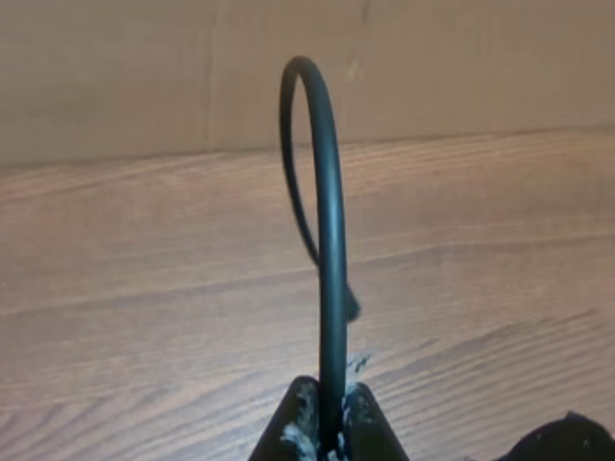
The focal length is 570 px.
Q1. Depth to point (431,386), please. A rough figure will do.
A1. Approximately 53 centimeters.

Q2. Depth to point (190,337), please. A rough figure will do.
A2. Approximately 53 centimeters.

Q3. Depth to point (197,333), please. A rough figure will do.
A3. Approximately 53 centimeters.

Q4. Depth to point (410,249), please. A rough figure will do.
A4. Approximately 61 centimeters.

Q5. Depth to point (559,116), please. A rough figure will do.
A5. Approximately 74 centimeters.

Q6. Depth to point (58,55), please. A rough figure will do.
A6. Approximately 50 centimeters.

